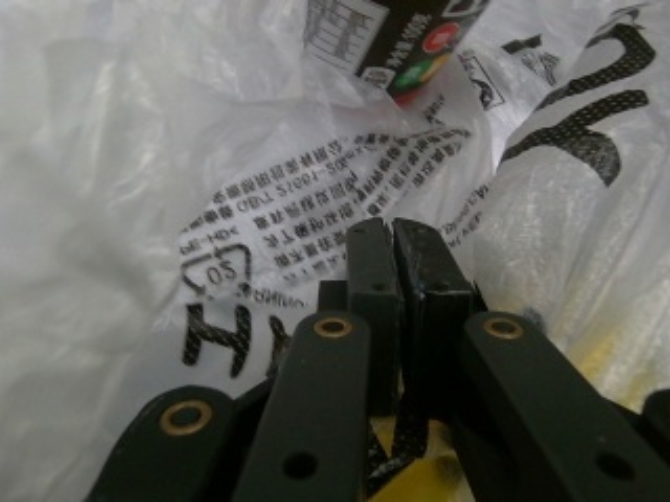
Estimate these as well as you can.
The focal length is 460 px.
[request] is the spot at (49, 281) closer than 5 cm to the camera
(Y/N)
[reply] N
[request] is the spot at (208, 90) closer than 30 cm to the camera
(Y/N)
[reply] Y
[request] is the spot at (7, 233) closer than 4 cm to the camera
(Y/N)
[reply] N
[request] is the spot at (49, 254) closer than 16 cm to the camera
(Y/N)
[reply] Y
[request] is the spot at (235, 379) closer than 18 cm to the camera
(Y/N)
[reply] Y
[request] is the spot at (482, 130) closer than 20 cm to the camera
(Y/N)
[reply] Y
[request] From the spot at (49, 254), how far is the spot at (208, 90)? A rough figure will do.
[reply] Around 5 cm.
